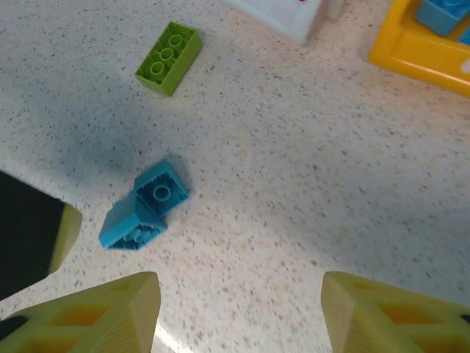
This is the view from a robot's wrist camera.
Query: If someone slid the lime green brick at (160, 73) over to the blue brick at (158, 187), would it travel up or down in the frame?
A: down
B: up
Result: A
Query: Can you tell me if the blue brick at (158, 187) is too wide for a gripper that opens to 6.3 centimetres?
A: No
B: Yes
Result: A
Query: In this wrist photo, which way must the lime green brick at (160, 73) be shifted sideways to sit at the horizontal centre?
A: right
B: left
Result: A
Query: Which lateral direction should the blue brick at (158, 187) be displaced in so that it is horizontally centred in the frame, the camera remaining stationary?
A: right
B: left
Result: A
